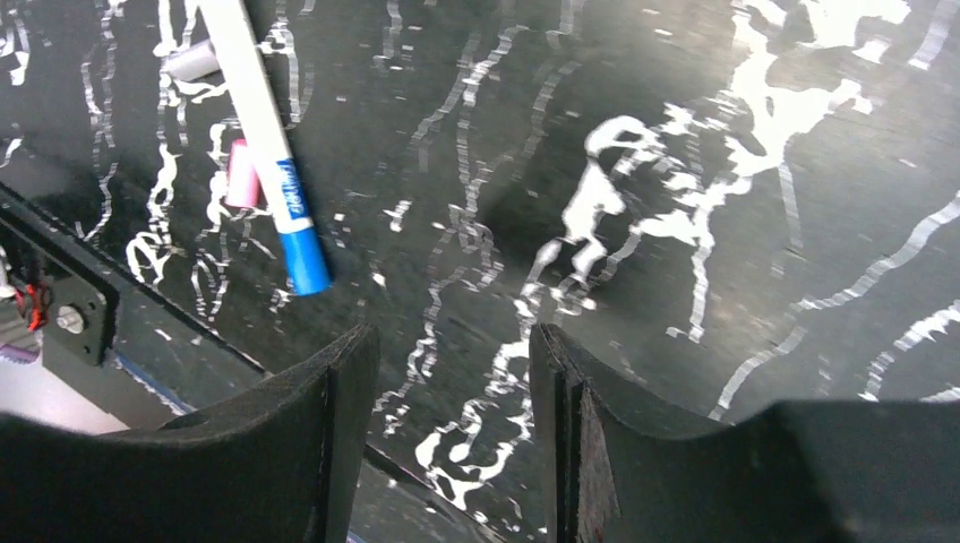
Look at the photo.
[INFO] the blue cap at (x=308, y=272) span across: 17 mm
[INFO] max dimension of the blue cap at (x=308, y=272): 30 mm
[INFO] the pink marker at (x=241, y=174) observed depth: 229 mm
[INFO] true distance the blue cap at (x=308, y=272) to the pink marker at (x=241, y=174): 56 mm
